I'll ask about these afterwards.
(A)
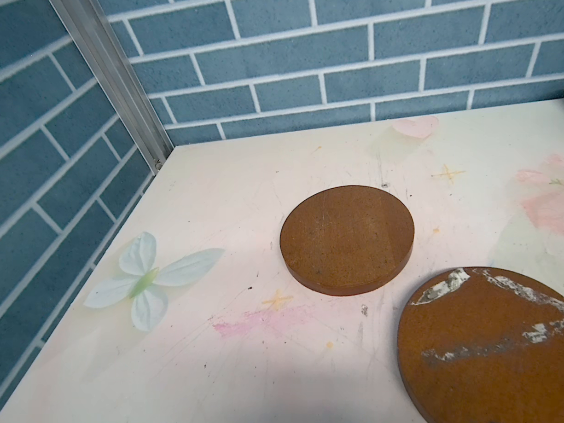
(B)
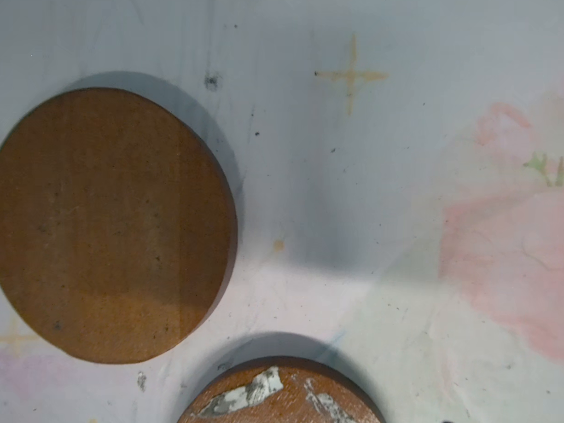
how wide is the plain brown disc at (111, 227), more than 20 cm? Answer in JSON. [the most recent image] {"answer": false}
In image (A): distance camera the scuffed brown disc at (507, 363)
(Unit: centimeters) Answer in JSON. {"answer_cm": 17.1}
